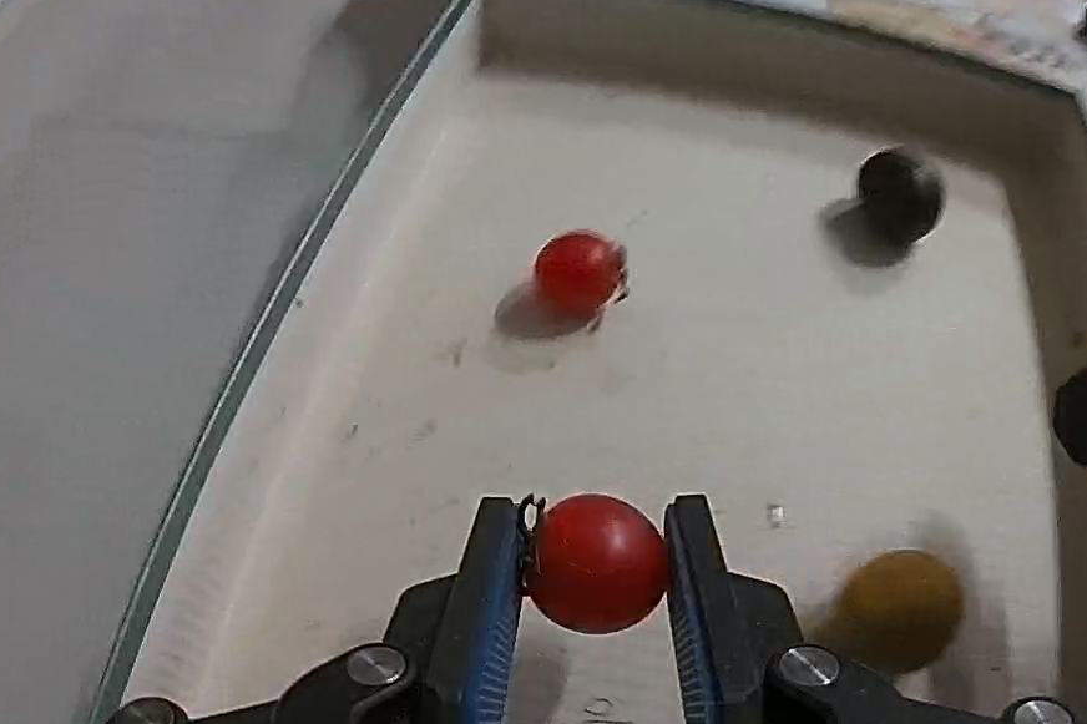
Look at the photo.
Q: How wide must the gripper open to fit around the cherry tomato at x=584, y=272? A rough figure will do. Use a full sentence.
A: The cherry tomato at x=584, y=272 measures 2 cm across.
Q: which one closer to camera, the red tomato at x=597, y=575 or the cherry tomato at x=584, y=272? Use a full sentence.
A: Of the cherry tomato at x=584, y=272 and the red tomato at x=597, y=575, the one nearer the lens is the red tomato.
